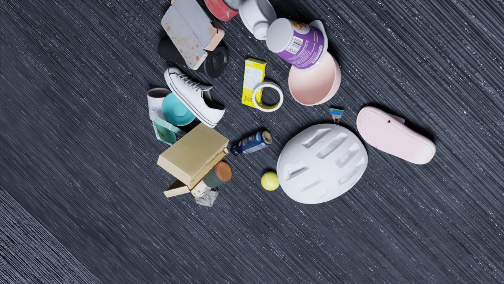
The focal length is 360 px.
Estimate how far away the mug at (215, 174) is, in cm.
135.0
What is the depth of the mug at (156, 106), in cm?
131.2
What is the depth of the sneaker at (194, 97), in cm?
119.7
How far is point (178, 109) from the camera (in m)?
1.251
